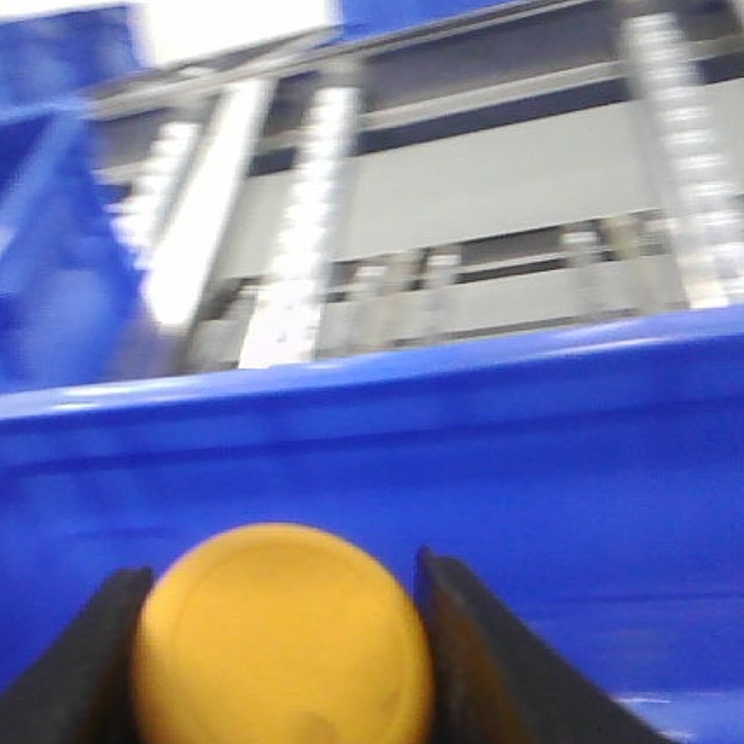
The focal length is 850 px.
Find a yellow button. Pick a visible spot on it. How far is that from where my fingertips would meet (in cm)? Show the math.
Where the fingertips would meet: at (284, 625), depth ~ 11.7 cm
Yellow button: at (282, 665), depth ~ 9.5 cm
Forward = object depth - fingertip depth = 9.5 - 11.7 = -2.2 cm
Right of the fingertips ~ 0.0 cm
Down from the fingertips ~ -0.2 cm
Distance = sqrt(forward**2 + right**2 + down**2) = sqrt((-2.2)**2 + 0.0**2 + (-0.2)**2) = 2.2 cm
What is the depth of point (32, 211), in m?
0.51
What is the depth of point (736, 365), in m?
0.28
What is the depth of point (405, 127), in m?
0.87
